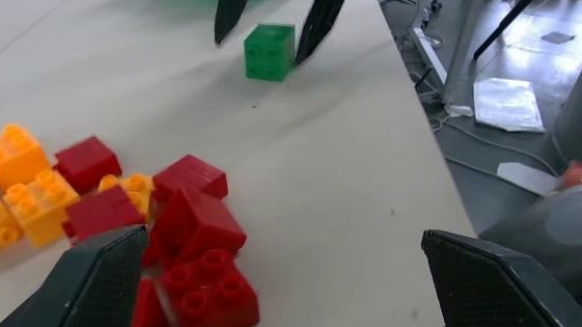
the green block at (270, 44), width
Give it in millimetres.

39mm.

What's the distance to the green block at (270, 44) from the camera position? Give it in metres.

0.299m.

